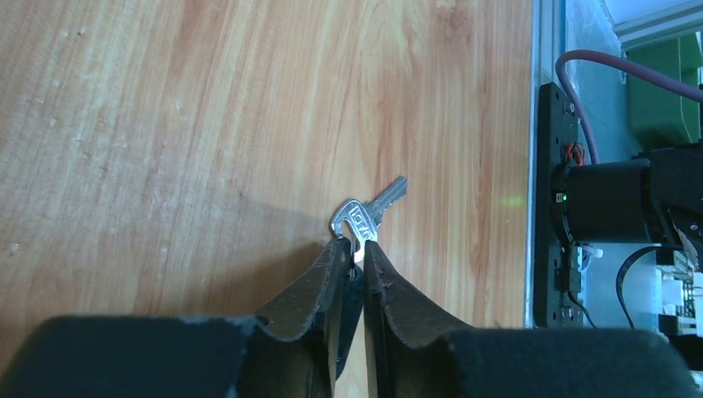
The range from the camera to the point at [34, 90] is 93mm.
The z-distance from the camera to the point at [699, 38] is 616mm.
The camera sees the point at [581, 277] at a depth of 354mm.
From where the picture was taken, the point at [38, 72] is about 93mm away.
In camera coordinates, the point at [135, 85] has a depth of 108mm.
